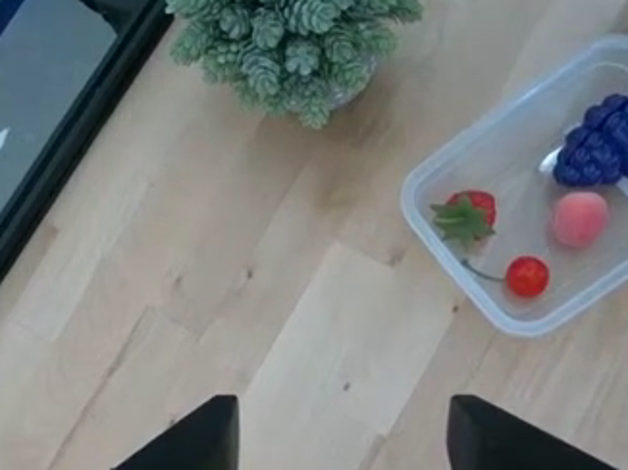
Q1. Should the operator aim the camera further left or right to frame the peach-coloured ball in the middle?
Options: left | right
A1. right

Q2. Starting from the middle of the photo, should the arm slide right or left to avoid the strawberry at (465, 216)?
Options: left | right
A2. left

Q3. In photo terms, if a rope tied to the peach-coloured ball is pulled leftwards, does the peach-coloured ball move away from the centre or toward the centre?
Options: toward the centre | away from the centre
A3. toward the centre

Q4. If someone said the camera shows the strawberry at (465, 216) on the gripper's left, would you disagree or agree?
Options: disagree | agree
A4. disagree

